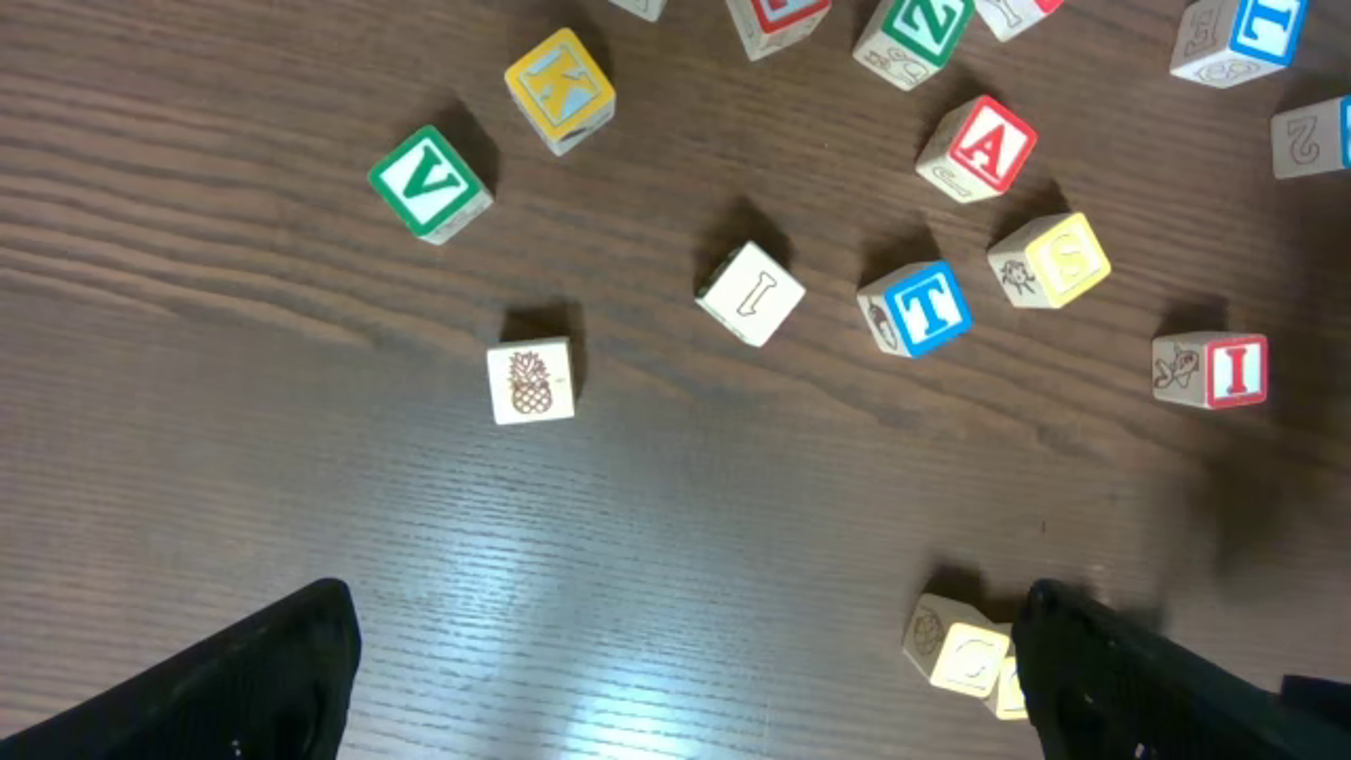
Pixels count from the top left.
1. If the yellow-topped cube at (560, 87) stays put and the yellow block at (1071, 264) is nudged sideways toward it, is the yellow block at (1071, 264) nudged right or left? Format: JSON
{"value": "left"}
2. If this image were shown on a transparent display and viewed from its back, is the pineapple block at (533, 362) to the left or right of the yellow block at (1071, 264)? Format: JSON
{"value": "right"}
